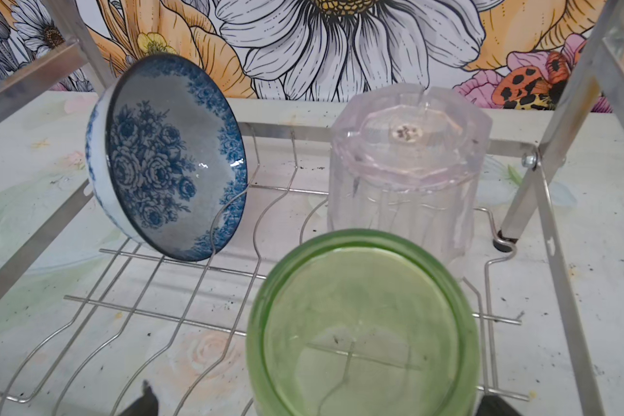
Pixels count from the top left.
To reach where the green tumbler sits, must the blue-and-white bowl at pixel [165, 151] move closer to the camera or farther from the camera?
closer

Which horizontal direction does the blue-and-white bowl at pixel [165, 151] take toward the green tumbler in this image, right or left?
right

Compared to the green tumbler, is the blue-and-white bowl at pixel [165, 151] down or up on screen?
up

